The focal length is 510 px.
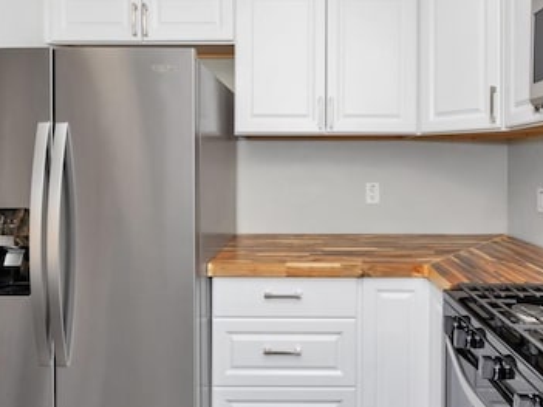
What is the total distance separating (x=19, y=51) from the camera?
1.75m

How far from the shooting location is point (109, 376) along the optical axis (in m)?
1.83

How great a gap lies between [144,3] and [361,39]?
3.44ft

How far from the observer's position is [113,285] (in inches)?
70.6

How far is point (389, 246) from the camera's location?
2.39 m

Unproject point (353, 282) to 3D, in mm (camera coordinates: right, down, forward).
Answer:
(328, 307, 2022)

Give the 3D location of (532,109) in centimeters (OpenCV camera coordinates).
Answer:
(88, -32, 164)

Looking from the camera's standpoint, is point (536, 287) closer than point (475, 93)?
Yes

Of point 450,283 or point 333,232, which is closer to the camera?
point 450,283

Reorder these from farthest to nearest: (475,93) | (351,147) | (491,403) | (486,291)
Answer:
(351,147)
(475,93)
(486,291)
(491,403)

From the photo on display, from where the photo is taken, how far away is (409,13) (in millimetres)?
2277

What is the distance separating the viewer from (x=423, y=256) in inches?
84.5

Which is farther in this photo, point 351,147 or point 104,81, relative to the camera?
point 351,147

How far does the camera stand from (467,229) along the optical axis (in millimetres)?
2723

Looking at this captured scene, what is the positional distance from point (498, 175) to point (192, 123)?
70.3 inches

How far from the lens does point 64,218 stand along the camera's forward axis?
1.76m

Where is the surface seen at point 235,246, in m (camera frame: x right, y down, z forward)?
(-0.16, 0.19, 2.39)

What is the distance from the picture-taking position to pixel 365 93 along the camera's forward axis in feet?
7.67

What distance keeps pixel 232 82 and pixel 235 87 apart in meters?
0.42

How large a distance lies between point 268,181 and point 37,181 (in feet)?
4.28

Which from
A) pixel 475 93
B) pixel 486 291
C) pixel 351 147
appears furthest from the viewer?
pixel 351 147

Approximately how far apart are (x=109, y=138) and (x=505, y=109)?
146 centimetres

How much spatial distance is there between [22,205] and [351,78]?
57.5 inches
